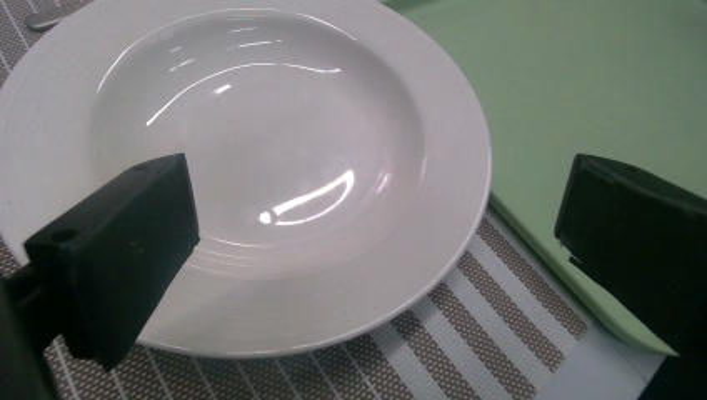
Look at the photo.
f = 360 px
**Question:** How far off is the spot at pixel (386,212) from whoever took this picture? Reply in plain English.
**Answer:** Approximately 170 millimetres.

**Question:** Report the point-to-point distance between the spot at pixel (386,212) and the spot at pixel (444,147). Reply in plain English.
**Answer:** Estimated: 44 millimetres.

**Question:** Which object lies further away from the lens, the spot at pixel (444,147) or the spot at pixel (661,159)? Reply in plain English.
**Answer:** The spot at pixel (661,159), it's more distant.

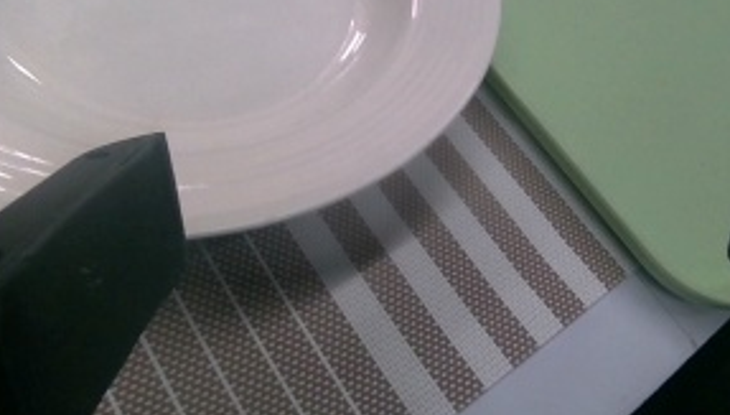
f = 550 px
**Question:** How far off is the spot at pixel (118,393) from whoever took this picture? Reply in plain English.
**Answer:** Approximately 149 millimetres.

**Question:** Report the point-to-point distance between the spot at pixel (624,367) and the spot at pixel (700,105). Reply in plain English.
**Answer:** Estimated: 127 millimetres.

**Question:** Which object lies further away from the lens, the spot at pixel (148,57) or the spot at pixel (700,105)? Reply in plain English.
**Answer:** The spot at pixel (700,105), it's more distant.

